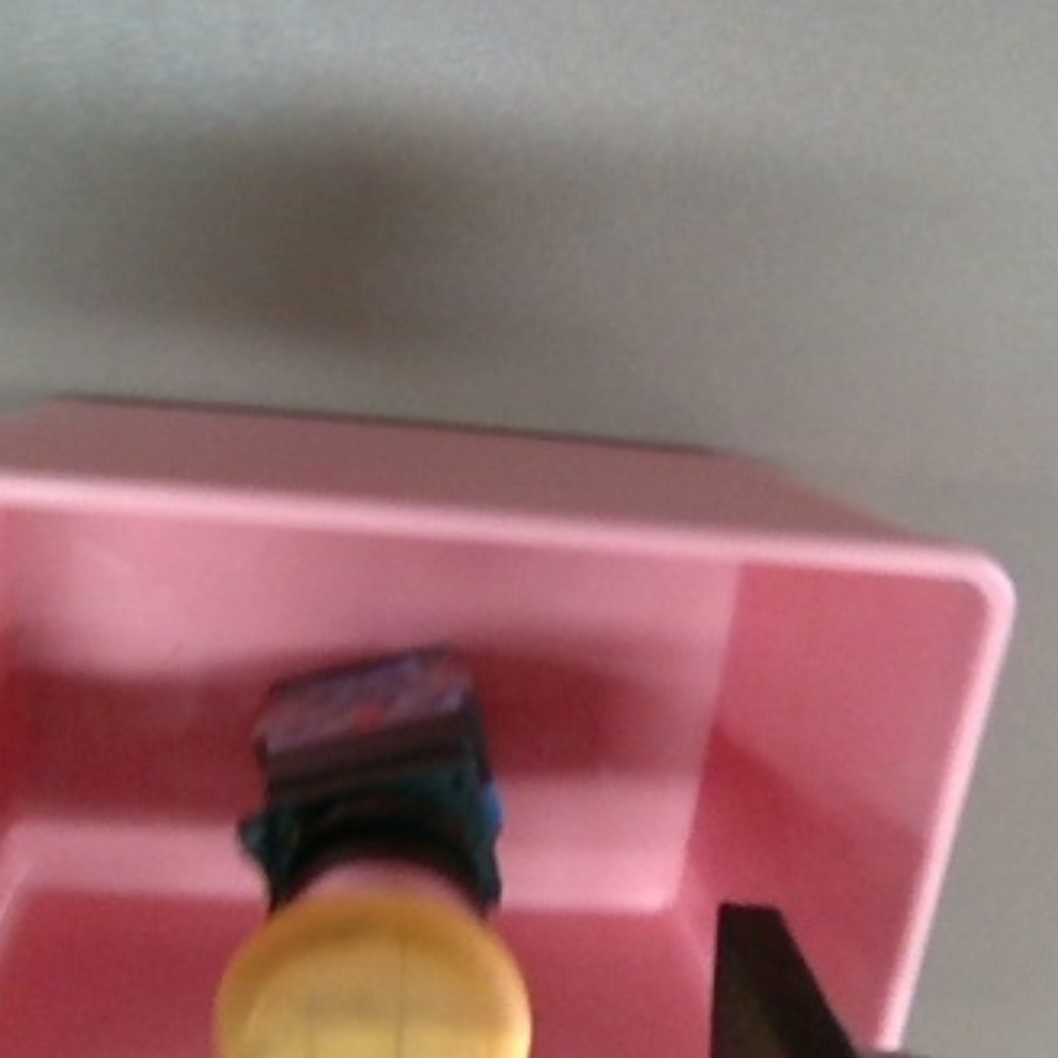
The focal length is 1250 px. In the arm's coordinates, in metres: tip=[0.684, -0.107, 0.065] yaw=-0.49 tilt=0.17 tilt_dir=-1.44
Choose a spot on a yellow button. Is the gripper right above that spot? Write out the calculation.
Yellow button: at (371, 1027)
Spot straight below the gripper: (360, 937)
Offset right in the image ~ 0.001 m
Offset up in the image ~ -0.003 m
Image right, in the arm's axes = (cos(yaw), sin(yaw)) = (cos(-0.49), sin(-0.49)) = (0.882, -0.471)
Image up, in the arm's axes = (-sin(yaw), cos(yaw)) = (0.471, 0.882)
Move = offset right * image right + offset up * image up = 0.001 * (0.882, -0.471) + (-0.003) * (0.471, 0.882) = (-0.001, -0.003) m
Target = tip + move = (0.684, -0.107) + (-0.001, -0.003) = (0.683, -0.110) m
Distance to move = sqrt((-0.001)**2 + (-0.003)**2) = 0.003 m
Lined up (within 0.02 m)? 0.003 < 0.02, so yes
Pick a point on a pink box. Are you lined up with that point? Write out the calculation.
Pink box: at (853, 670)
Spot straight below the gripper: (360, 937)
Offset right in the image ~ 0.077 m
Offset up in the image ~ 0.023 m
Image right, in the arm's axes = (cos(yaw), sin(yaw)) = (cos(-0.49), sin(-0.49)) = (0.882, -0.471)
Image up, in the arm's axes = (-sin(yaw), cos(yaw)) = (0.471, 0.882)
Move = offset right * image right + offset up * image up = 0.077 * (0.882, -0.471) + 0.023 * (0.471, 0.882) = (0.079, -0.016) m
Target = tip + move = (0.684, -0.107) + (0.079, -0.016) = (0.763, -0.123) m
Distance to move = sqrt(0.079**2 + (-0.016)**2) = 0.081 m
Lined up (within 0.02 m)? 0.081 >= 0.02, so no
